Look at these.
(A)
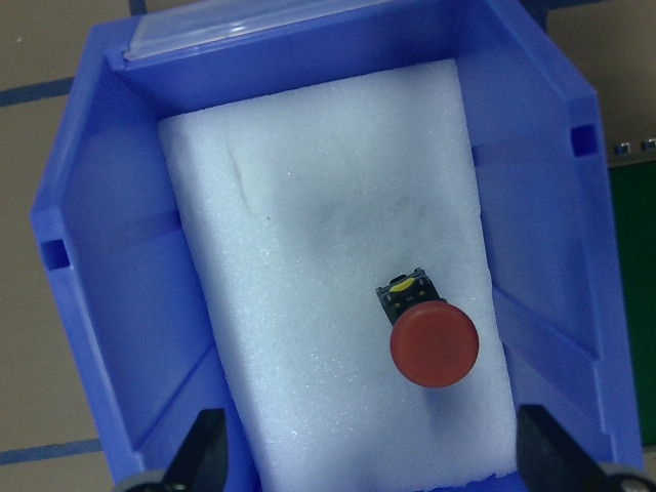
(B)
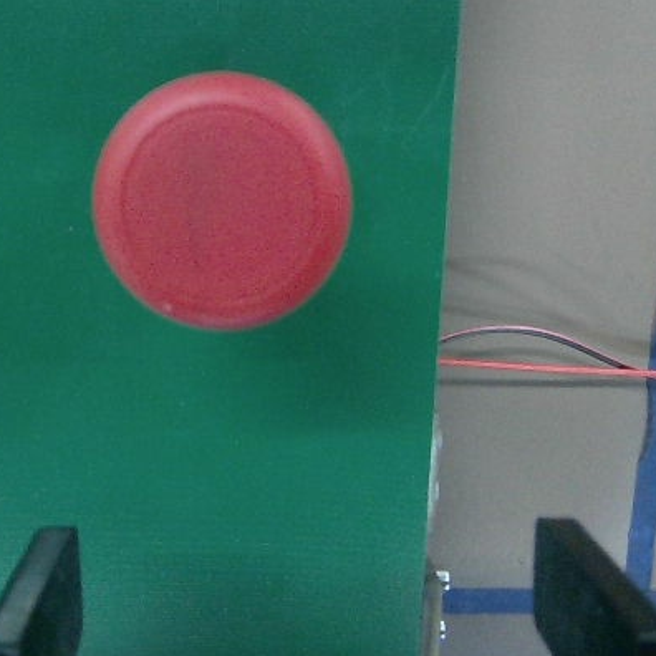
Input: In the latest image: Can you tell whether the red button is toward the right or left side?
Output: left
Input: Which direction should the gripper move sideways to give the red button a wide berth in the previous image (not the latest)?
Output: left
